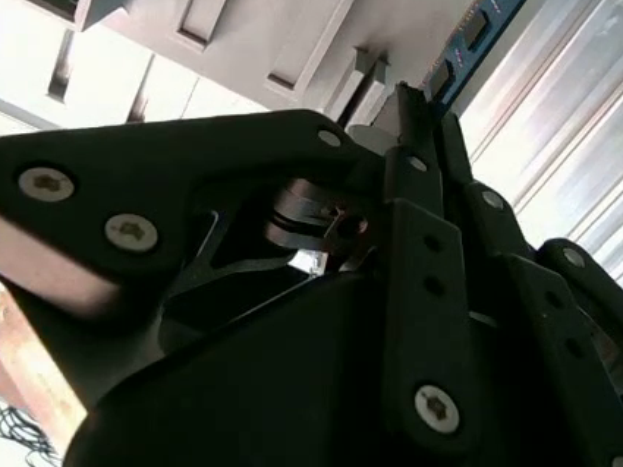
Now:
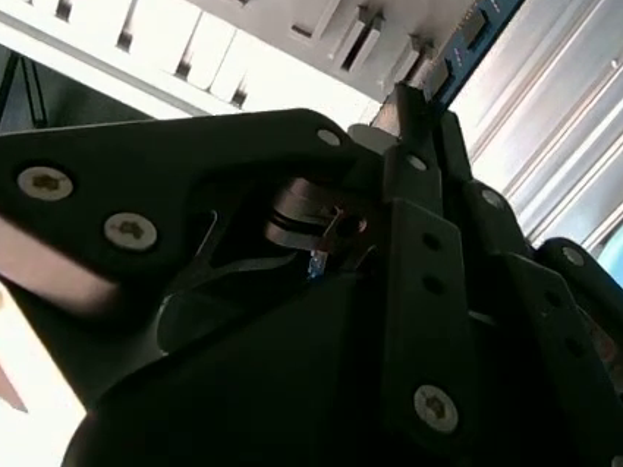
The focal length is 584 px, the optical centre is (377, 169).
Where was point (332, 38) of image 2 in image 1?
[321, 90]
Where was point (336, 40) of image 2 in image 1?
[327, 92]
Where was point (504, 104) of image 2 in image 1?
[542, 167]
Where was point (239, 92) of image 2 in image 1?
hidden
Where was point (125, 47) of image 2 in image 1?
[58, 96]
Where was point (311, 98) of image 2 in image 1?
hidden
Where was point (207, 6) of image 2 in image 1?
[159, 48]
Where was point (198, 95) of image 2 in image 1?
hidden
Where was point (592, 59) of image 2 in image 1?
out of view
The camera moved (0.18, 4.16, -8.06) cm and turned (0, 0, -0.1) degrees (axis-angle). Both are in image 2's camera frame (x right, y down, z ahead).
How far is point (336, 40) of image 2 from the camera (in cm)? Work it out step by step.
Match in image 1: (327, 92)
Lens distortion: small
Corrected for the turn = (327, 92) rotated by (0, 0, 0.1) degrees = (327, 92)
Shift in y = 92 - 40 = 52 px
Pixels from centre = 92 - 169 = -77 px
Depth = (focal length × move down - pixels from centre × move ahead) / shift = (584 × 4.16 - (-77) × (-8.06)) / 52 = (2429.44 - 620.62) / 52 = 1808.82 / 52 = 34.8 cm
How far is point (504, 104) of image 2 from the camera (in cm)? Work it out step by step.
Match in image 1: (542, 167)
Lens distortion: small
Corrected for the turn = (542, 167) rotated by (0, 0, 0.1) degrees = (542, 167)
Shift in y = 167 - 104 = 63 px
Pixels from centre = 167 - 169 = -2 px
Depth = (focal length × move down - pixels from centre × move ahead) / shift = (584 × 4.16 - (-2) × (-8.06)) / 63 = (2429.44 - 16.12) / 63 = 2413.32 / 63 = 38.3 cm
